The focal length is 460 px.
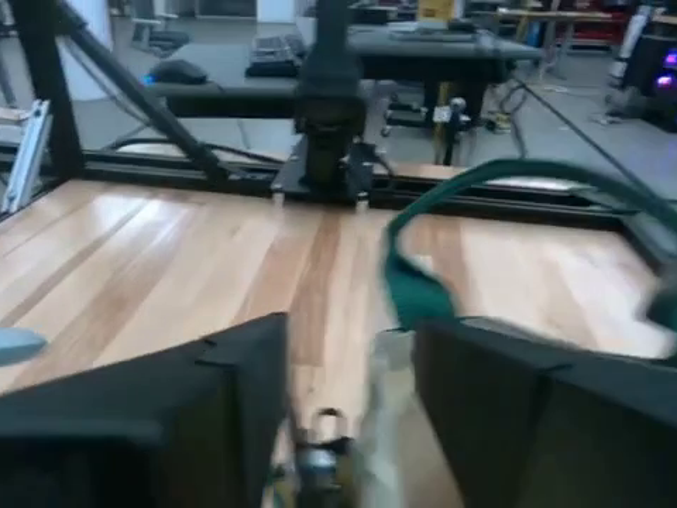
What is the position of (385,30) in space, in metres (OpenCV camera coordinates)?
(0.104, -0.498, 1.034)

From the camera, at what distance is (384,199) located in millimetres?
590

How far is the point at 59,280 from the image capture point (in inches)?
16.58

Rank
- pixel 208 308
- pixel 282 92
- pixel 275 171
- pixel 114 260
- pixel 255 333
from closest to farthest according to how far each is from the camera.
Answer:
pixel 255 333 → pixel 208 308 → pixel 114 260 → pixel 275 171 → pixel 282 92

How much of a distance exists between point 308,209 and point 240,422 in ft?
1.719

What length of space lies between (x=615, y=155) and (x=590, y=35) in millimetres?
2254

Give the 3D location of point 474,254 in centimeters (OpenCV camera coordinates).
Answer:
(14.8, 0.1, 51.3)

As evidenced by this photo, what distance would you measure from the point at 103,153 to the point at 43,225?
18.1cm

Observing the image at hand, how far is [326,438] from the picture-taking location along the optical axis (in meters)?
0.292

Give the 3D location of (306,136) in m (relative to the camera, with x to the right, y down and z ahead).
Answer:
(-0.039, -0.143, 0.561)

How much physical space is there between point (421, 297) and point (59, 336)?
1.044 feet

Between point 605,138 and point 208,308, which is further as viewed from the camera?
point 605,138

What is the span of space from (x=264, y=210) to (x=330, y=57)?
0.638ft

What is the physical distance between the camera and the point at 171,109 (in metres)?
0.842

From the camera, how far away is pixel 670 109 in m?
3.898

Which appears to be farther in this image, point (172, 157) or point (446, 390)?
point (172, 157)

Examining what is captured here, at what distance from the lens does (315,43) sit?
1.618 ft

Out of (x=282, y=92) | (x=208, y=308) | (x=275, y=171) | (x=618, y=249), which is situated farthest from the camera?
(x=282, y=92)

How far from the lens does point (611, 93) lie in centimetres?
450.6

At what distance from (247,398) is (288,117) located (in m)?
0.871

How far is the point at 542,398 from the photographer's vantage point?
0.065 metres

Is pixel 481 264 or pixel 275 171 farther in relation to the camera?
pixel 275 171

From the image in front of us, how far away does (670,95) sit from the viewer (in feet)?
12.777
